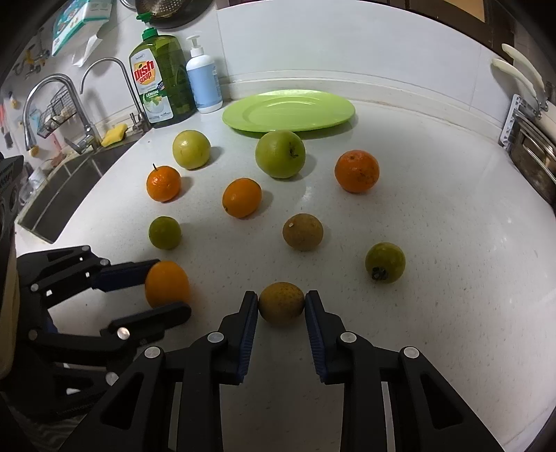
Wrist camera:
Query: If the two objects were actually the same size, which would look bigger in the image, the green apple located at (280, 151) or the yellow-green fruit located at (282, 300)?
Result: the yellow-green fruit
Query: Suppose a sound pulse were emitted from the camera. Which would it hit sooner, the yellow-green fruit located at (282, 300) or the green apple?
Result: the yellow-green fruit
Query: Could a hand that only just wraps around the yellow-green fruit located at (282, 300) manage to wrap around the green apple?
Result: no
